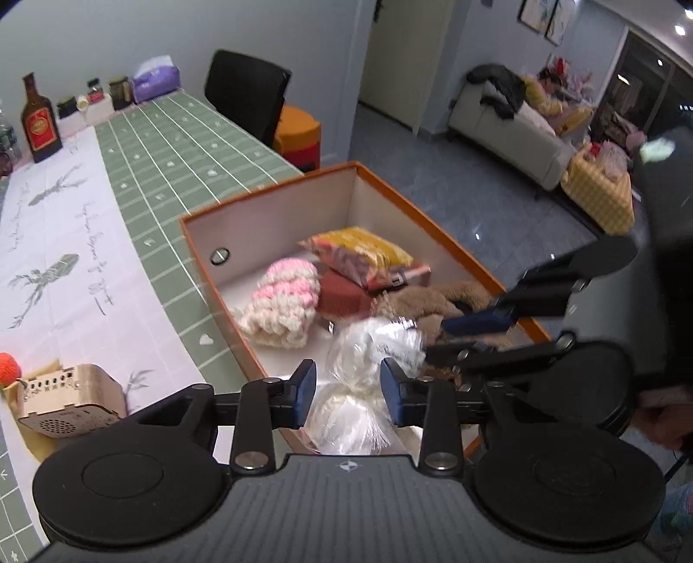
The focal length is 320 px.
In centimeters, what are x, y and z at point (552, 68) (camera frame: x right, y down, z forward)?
(239.7, -258.8, 254.4)

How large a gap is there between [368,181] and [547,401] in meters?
0.314

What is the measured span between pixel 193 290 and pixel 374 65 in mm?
2735

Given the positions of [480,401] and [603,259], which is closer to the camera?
[480,401]

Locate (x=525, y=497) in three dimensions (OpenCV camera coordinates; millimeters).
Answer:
(32, 38, 43)

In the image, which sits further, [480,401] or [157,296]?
[157,296]

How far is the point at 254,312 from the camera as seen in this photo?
0.980 feet

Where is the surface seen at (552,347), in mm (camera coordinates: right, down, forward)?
(91, 26, 121)

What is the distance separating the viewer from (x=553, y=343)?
0.123 metres

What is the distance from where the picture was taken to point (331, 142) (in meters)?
1.552

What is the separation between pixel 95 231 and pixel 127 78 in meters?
0.649

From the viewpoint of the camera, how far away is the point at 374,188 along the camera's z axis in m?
0.357

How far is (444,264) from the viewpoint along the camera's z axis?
0.325 meters

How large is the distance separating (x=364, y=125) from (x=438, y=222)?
116.7 centimetres

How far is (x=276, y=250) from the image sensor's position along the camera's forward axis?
38.4 cm

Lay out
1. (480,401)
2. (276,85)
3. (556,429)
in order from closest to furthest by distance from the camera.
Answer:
(556,429) → (480,401) → (276,85)

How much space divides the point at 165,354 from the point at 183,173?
349mm

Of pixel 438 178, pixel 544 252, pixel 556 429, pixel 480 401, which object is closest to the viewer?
pixel 556 429

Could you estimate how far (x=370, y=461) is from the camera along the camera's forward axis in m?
0.061

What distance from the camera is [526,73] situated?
7.852 ft

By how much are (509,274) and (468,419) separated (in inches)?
65.32

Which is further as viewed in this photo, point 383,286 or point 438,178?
point 438,178

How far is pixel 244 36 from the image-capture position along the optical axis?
2.724 ft
